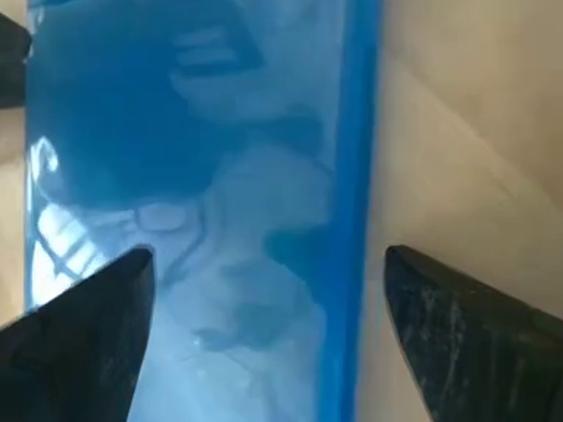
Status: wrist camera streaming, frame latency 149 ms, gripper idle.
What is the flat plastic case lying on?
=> a beige surface
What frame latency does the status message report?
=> 149 ms
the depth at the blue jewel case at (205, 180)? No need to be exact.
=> ~12 centimetres
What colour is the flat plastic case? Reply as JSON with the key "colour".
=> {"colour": "blue"}
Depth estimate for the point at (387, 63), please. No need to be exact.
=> ~10 centimetres
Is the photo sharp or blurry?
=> blurry
